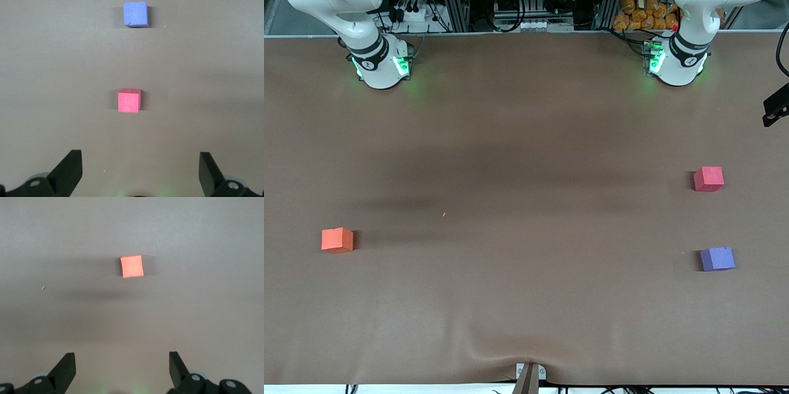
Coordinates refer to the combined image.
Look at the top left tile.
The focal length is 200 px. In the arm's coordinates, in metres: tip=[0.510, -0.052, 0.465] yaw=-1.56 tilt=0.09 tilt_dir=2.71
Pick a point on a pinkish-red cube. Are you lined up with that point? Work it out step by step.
Pinkish-red cube: at (128, 100)
Where the gripper would land: (155, 82)
Error right in the image: about -0.078 m
Error up in the image: about -0.044 m
Image right, in the arm's axes = (cos(yaw), sin(yaw)) = (cos(-1.56), sin(-1.56)) = (0.011, -1.000)
Image up, in the arm's axes = (-sin(yaw), cos(yaw)) = (1.000, 0.011)
Move = error right * image right + error up * image up = -0.078 * (0.011, -1.000) + (-0.044) * (1.000, 0.011) = (-0.045, 0.078) m
Goal = tip + move = (0.510, -0.052) + (-0.045, 0.078) = (0.465, 0.026) m
Length of the move = sqrt((-0.045)^2 + 0.078^2) = 0.090 m
Lined up (within 0.02 m)? 0.090 >= 0.02, so no
